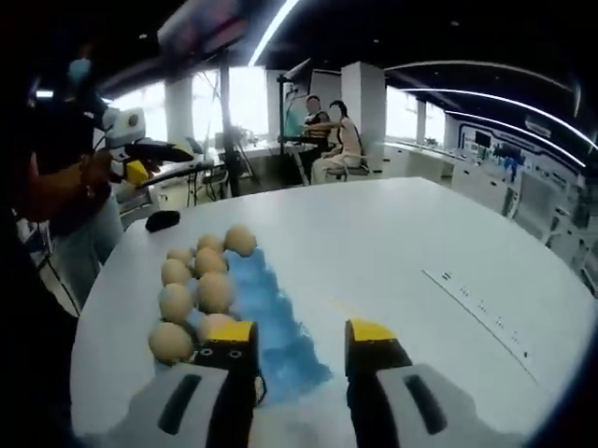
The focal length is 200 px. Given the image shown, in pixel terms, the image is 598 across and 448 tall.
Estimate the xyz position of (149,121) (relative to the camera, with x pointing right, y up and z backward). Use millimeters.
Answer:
(-3274, 2343, -2794)

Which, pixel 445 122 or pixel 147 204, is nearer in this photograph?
pixel 147 204

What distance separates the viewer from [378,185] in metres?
0.652

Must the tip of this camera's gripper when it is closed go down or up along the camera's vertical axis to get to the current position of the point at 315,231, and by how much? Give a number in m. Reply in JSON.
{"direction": "up", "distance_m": 0.052}

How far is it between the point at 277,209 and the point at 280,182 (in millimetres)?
1871

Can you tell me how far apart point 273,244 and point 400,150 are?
300.3 centimetres

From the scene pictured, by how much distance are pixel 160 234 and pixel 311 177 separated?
192.5cm

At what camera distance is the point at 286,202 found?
1.674 feet

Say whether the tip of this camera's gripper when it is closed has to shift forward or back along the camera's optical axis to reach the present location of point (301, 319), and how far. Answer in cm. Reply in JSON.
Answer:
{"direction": "forward", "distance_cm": 7.5}

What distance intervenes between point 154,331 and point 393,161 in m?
3.329

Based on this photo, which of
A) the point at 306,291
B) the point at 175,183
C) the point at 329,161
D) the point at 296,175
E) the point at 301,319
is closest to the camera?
the point at 301,319

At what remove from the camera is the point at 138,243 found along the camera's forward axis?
1.120 feet

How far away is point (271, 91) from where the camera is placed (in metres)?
3.555

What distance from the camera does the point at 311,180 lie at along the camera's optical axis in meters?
2.163

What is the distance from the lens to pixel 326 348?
167 mm

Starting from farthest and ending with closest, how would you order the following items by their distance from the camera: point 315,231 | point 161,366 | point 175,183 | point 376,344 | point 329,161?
point 175,183, point 329,161, point 315,231, point 161,366, point 376,344

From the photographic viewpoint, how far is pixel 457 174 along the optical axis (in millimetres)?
1794

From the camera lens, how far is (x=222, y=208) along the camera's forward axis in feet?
1.606

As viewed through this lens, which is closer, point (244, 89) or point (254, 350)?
point (254, 350)

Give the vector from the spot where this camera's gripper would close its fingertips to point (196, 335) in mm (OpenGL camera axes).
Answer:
(-103, -37, -8)

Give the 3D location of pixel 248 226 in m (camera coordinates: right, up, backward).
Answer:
(-0.111, 0.008, -0.397)

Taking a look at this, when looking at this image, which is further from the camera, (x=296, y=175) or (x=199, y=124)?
(x=199, y=124)

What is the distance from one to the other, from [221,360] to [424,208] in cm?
57.1

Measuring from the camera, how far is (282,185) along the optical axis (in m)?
2.284

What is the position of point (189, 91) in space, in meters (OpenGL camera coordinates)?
(-2.422, 2.981, -2.923)

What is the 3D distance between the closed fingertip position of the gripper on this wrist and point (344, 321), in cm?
9.1

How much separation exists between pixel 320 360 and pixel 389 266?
19.0 cm
